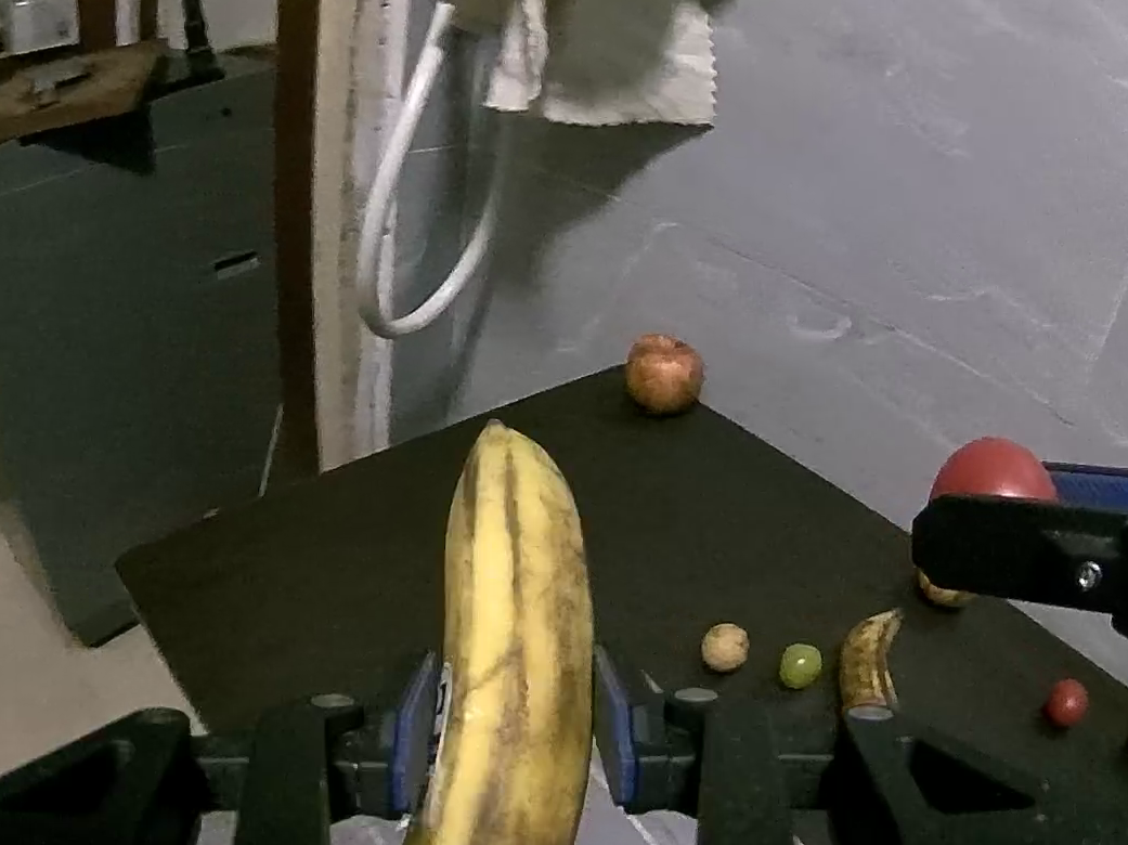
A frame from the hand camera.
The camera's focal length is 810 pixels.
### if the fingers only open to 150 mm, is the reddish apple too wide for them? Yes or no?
No.

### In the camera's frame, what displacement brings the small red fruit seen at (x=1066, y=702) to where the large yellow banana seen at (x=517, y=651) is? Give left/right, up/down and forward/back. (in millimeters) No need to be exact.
Left: 353 mm, up: 118 mm, back: 273 mm.

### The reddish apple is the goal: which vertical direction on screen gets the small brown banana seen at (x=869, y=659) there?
Up.

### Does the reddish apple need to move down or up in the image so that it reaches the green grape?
Down.

